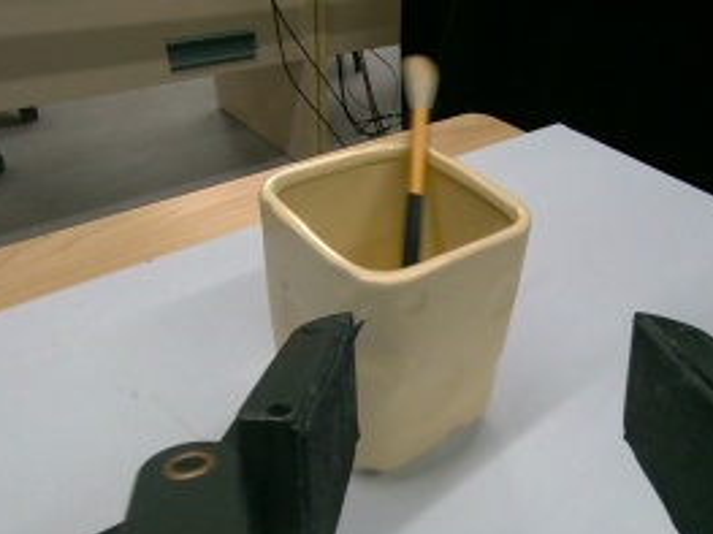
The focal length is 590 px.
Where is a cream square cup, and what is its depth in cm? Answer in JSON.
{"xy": [432, 304], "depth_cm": 19.6}
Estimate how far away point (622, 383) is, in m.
0.309
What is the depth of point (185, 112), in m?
1.939
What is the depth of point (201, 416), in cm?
27.0
